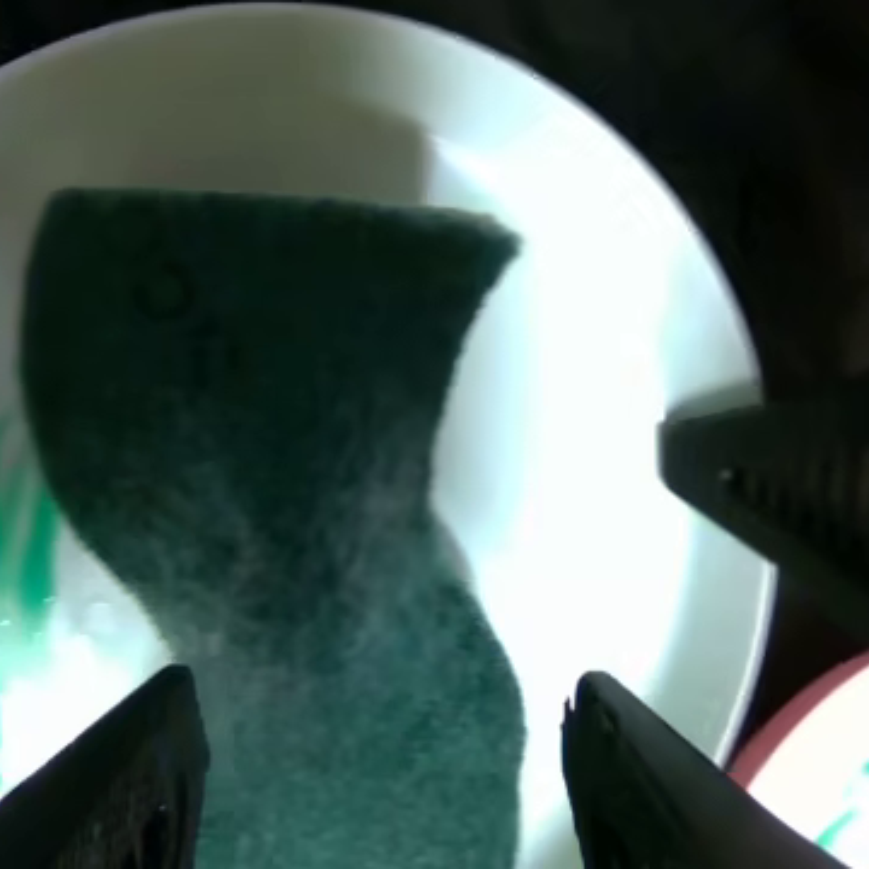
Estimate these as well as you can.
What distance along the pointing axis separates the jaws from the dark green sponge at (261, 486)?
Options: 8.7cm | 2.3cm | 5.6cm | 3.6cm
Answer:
5.6cm
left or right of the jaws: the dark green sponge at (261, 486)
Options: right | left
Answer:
left
